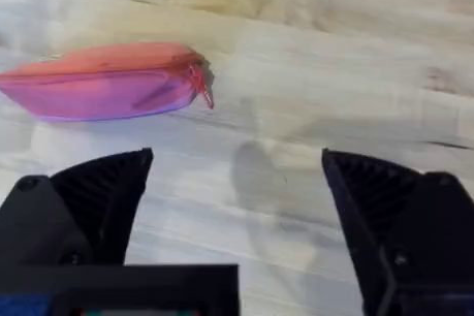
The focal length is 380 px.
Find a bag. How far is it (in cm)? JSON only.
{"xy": [100, 81], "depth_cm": 38.9}
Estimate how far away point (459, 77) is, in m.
0.429
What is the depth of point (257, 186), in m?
0.454
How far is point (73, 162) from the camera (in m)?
0.482
